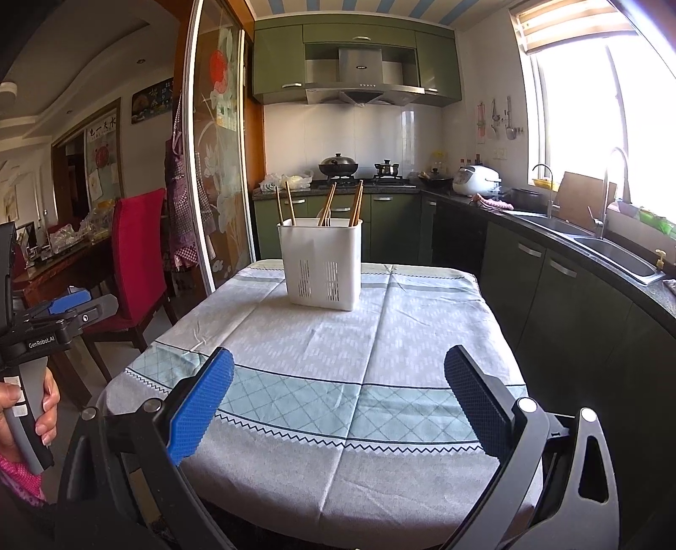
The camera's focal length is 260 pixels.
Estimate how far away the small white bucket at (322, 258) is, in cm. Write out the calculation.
Actual span: about 14.1 cm
Edges: (283, 263), (360, 264)
Apparent span = sqrt((360 - 283)^2 + (264 - 263)^2) = 77 px
Distance = focal length * actual span / apparent span = 260 * 14.1 / 77 = 47.6 cm
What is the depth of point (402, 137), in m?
2.17
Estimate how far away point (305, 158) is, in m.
2.21
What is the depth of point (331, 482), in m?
0.19
